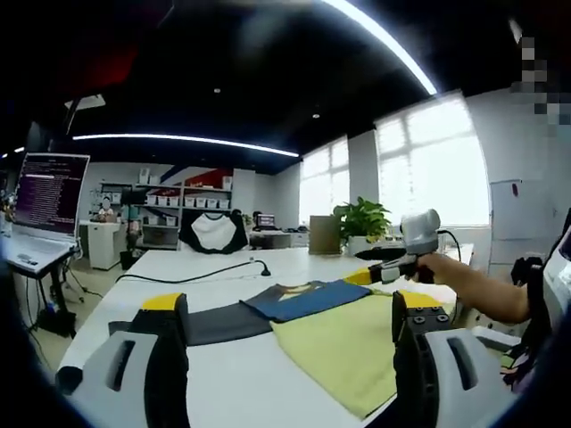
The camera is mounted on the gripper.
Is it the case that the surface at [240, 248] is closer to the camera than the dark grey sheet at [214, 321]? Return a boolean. False
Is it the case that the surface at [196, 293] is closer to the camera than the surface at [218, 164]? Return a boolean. True
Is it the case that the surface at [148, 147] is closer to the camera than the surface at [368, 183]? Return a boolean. False
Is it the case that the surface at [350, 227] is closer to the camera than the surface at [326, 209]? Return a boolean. True
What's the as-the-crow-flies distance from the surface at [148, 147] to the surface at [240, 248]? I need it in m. Straight line: 4.71 metres.
